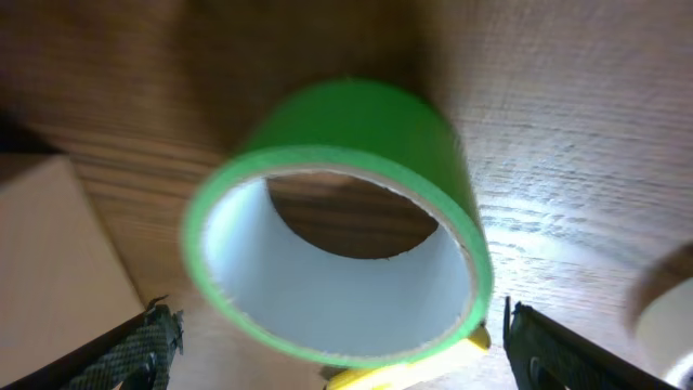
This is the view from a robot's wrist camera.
**How far apart are the jaw tips and the tape roll at pixel column 344, row 312?
a) 4.4 centimeters b) 2.1 centimeters**
a)

**Say whether the yellow highlighter is left of the gripper.
a) No b) Yes**
a)

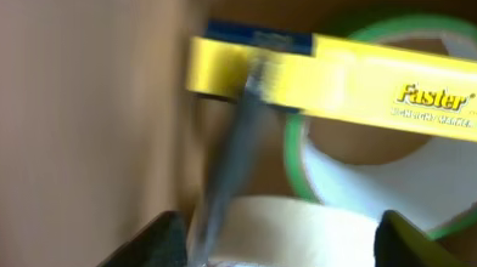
**How far apart are the jaw tips and the tape roll at pixel column 444, row 183?
a) 6.3 centimeters b) 4.3 centimeters c) 9.1 centimeters d) 13.3 centimeters**
c)

